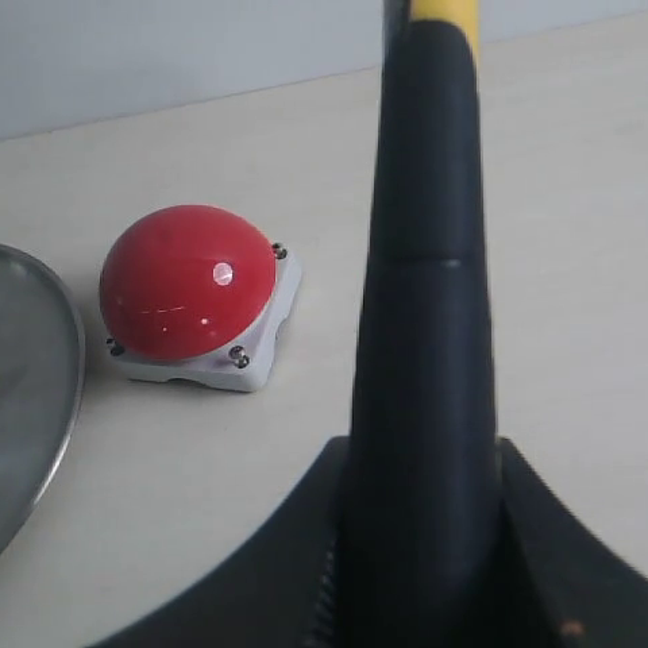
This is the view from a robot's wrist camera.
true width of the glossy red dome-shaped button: 8.4 centimeters
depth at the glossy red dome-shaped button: 32.5 centimeters
